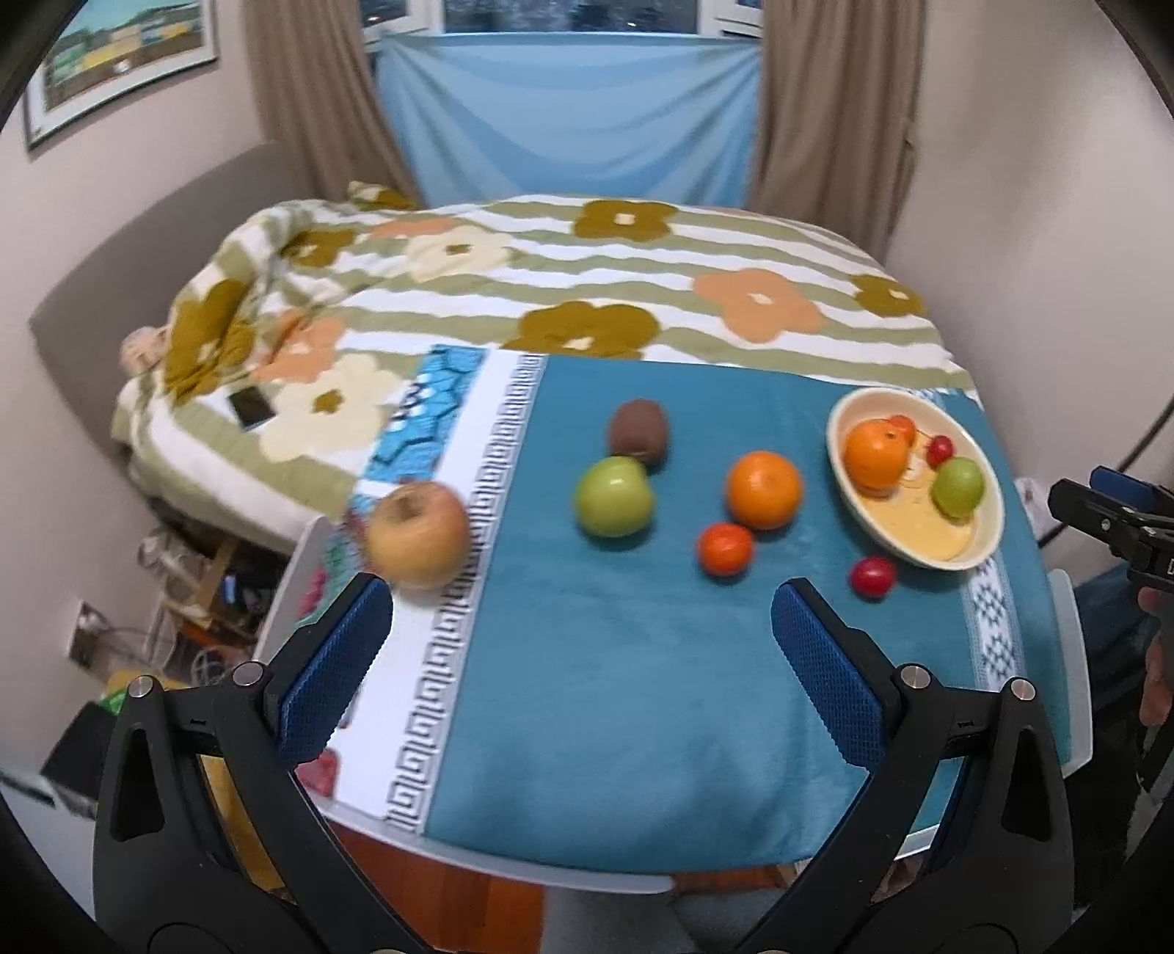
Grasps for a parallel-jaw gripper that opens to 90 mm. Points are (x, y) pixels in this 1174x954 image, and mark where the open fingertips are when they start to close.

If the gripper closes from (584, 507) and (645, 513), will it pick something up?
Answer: No

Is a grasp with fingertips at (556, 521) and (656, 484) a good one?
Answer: Yes

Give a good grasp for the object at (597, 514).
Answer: [[561, 505], [668, 512]]

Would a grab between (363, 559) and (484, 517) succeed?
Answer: Yes

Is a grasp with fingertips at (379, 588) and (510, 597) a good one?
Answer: No

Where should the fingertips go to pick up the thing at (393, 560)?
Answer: [[367, 575], [478, 506]]

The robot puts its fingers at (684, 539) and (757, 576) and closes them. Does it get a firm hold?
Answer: Yes

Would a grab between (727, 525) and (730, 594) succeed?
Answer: Yes

